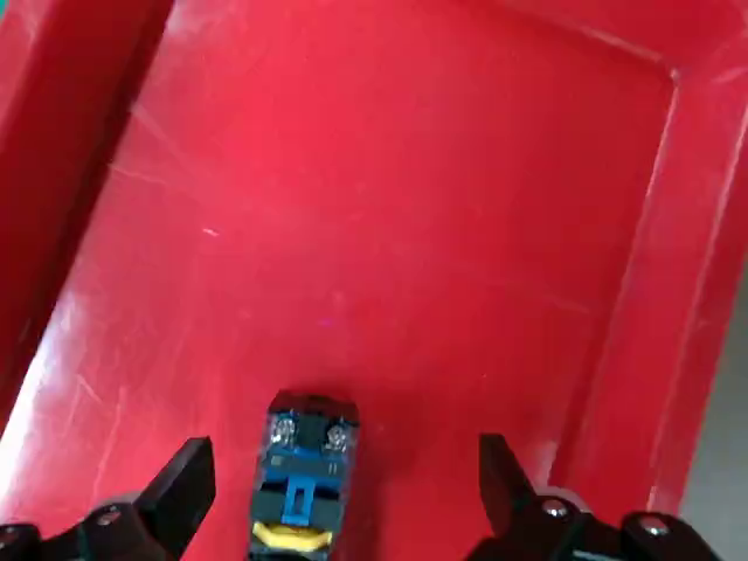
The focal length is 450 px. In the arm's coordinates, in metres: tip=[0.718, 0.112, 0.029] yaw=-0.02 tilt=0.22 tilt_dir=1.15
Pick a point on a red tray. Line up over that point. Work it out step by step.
Red tray: at (452, 215)
Where the gripper would land: (350, 441)
Gap right in the picture: about 0.041 m
Gap up in the picture: about 0.083 m
Picture right, in the arm's axes = (cos(yaw), sin(yaw)) = (cos(-0.02), sin(-0.02)) = (1.000, -0.020)
Picture up, in the arm's axes = (-sin(yaw), cos(yaw)) = (0.020, 1.000)
Move = gap right * picture right + gap up * picture up = 0.041 * (1.000, -0.020) + 0.083 * (0.020, 1.000) = (0.043, 0.082) m
New position = tip + move = (0.718, 0.112) + (0.043, 0.082) = (0.761, 0.194) m
Distance to move = sqrt(0.043^2 + 0.082^2) = 0.093 m
Already lined up (within 0.02 m)? 0.093 >= 0.02, so no
